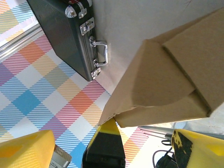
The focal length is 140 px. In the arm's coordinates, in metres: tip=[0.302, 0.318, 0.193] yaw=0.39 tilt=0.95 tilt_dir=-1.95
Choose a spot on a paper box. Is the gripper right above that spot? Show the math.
Paper box: pixel (168, 77)
Where the gripper would land: (223, 11)
Offset right in the picture: about 0.003 m
Offset up in the picture: about 0.026 m, ignoring height (the point only appears below the landing spot because of the viewpoint)
Picture right, in the arm's axes = (cos(yaw), sin(yaw)) = (cos(0.39), sin(0.39)) = (0.925, 0.380)
Picture up, in the arm's axes = (-sin(yaw), cos(yaw)) = (-0.380, 0.925)
Move = offset right * picture right + offset up * picture up = 0.003 * (0.925, 0.380) + 0.026 * (-0.380, 0.925) = (-0.007, 0.025) m
New position = tip + move = (0.302, 0.318) + (-0.007, 0.025) = (0.295, 0.343) m
Length of the move = sqrt((-0.007)^2 + 0.025^2) = 0.026 m
Lined up (within 0.02 m)? 0.026 >= 0.02, so no
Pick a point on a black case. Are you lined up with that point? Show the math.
Black case: pixel (63, 38)
Where the gripper would land: (223, 11)
Offset right in the picture: about -0.283 m
Offset up in the picture: about -0.168 m
Picture right, in the arm's axes = (cos(yaw), sin(yaw)) = (cos(0.39), sin(0.39)) = (0.925, 0.380)
Picture up, in the arm's axes = (-sin(yaw), cos(yaw)) = (-0.380, 0.925)
Move = offset right * picture right + offset up * picture up = -0.283 * (0.925, 0.380) + (-0.168) * (-0.380, 0.925) = (-0.198, -0.263) m
New position = tip + move = (0.302, 0.318) + (-0.198, -0.263) = (0.104, 0.055) m
Length of the move = sqrt((-0.198)^2 + (-0.263)^2) = 0.329 m
Lined up (within 0.02 m)? 0.329 >= 0.02, so no
